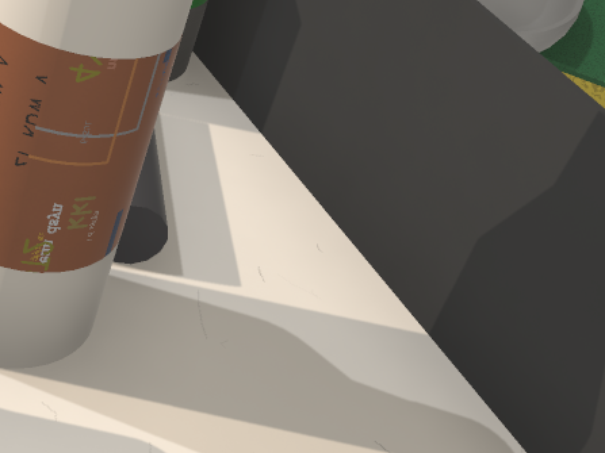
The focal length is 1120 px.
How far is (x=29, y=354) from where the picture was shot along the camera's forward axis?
35.7 centimetres

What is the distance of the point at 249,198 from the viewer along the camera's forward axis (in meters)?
0.478

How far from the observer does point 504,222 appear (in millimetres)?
403

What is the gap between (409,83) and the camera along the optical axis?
17.23 inches

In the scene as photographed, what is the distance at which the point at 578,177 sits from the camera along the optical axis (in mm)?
374

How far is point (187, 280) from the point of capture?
16.57 inches

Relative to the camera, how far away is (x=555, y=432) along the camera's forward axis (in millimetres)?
393

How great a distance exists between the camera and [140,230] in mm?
409

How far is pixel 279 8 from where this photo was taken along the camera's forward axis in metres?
0.503
